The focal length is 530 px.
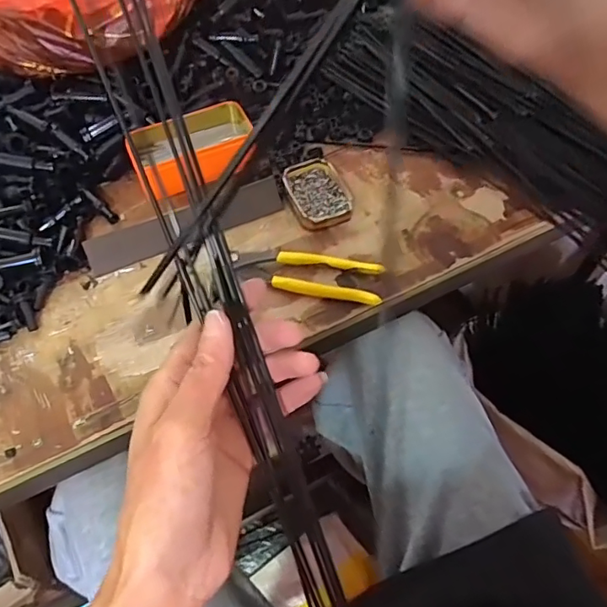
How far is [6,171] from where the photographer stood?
548 mm

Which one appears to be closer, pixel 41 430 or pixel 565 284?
pixel 41 430

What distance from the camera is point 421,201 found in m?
0.590

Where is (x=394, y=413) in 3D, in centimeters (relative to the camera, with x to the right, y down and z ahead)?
(8.8, 10.6, 53.2)

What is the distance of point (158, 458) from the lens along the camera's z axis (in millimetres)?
230

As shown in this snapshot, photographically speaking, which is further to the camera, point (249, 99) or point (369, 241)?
point (249, 99)

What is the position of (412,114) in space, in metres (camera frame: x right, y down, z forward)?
(0.128, -0.224, 0.625)

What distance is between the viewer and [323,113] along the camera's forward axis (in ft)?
2.132

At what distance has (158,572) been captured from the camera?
0.222 metres

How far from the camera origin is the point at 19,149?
56.5 centimetres

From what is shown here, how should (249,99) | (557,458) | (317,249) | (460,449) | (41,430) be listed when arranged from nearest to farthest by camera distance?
(41,430) → (460,449) → (317,249) → (249,99) → (557,458)

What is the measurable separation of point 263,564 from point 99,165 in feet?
2.593

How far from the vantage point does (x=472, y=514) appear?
0.496 m

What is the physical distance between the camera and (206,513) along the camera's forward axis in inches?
9.32

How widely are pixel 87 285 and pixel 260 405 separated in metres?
0.315

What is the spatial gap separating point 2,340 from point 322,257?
327 mm

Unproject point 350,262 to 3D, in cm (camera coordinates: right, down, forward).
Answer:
(4.7, -4.3, 54.1)

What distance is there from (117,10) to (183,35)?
0.418 ft

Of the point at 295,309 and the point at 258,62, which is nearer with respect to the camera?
the point at 295,309

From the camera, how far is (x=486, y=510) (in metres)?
0.494

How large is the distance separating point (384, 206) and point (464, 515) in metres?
0.314

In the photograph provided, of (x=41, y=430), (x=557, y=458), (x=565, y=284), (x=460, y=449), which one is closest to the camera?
(x=41, y=430)

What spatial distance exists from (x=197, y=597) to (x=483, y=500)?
1.096 ft
